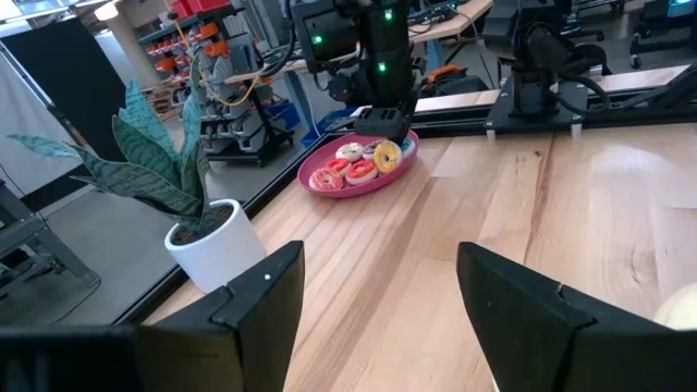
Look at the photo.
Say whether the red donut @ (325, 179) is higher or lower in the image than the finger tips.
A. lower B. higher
B.
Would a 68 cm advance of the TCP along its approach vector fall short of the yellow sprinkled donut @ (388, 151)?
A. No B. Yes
A.
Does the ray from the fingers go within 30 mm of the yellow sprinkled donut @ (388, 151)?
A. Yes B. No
B.
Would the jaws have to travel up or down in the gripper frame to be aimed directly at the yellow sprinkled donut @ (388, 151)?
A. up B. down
B.
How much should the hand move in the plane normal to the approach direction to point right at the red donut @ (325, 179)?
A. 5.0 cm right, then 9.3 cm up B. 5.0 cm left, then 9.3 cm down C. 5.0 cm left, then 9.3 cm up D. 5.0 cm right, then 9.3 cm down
B.
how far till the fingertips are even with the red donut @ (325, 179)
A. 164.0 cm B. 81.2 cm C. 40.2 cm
C.
